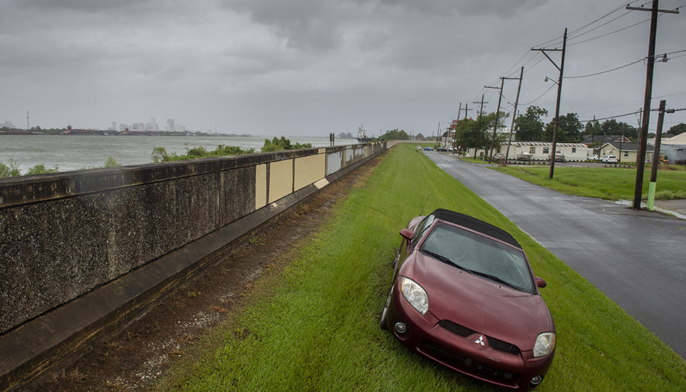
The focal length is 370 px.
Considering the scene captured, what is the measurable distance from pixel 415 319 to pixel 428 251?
1.27 metres

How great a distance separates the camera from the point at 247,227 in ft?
19.7

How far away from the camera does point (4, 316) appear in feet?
8.23

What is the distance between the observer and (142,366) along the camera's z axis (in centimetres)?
296

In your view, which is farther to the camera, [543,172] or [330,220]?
[543,172]

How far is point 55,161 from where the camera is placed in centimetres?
3397

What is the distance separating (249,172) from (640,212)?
19.9 meters

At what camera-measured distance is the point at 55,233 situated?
2.84m

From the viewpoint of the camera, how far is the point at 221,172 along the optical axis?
5340 millimetres

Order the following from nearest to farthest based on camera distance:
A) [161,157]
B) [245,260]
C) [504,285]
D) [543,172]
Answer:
[504,285], [245,260], [161,157], [543,172]

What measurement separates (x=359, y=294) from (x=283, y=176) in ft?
13.0

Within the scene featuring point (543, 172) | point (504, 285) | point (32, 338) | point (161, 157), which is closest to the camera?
point (32, 338)

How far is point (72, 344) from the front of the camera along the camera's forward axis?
2.79 meters

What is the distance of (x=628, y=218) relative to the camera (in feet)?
54.1

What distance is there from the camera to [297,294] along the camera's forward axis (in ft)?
15.1

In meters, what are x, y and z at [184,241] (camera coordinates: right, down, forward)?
(-1.93, 0.55, 4.57)

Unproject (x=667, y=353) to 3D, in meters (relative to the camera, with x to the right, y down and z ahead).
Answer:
(4.57, 2.22, 5.27)

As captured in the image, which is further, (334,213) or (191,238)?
(334,213)

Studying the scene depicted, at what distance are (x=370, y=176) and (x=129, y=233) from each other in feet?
50.0

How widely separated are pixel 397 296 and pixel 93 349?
2729 millimetres

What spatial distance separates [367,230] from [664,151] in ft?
322

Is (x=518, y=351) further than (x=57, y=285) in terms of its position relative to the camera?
Yes

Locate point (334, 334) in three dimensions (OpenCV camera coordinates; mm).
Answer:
(-85, 1441, 3904)
